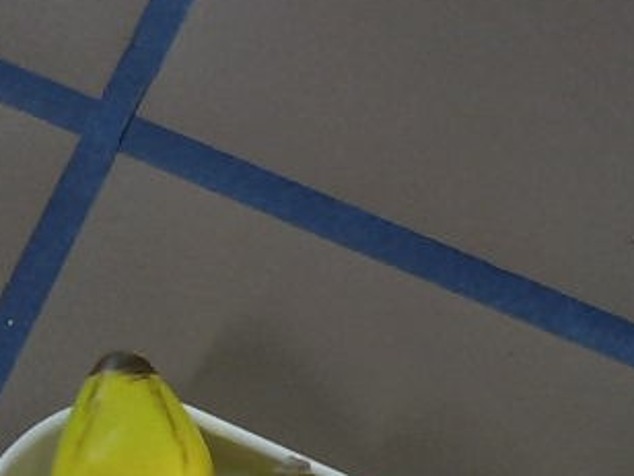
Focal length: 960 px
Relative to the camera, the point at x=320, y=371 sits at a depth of 22 cm.
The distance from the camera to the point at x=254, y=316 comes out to 22 cm.
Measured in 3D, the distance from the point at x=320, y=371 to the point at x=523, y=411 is 5 cm.
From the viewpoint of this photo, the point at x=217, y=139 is 23 cm away.
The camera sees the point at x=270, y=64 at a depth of 24 cm.
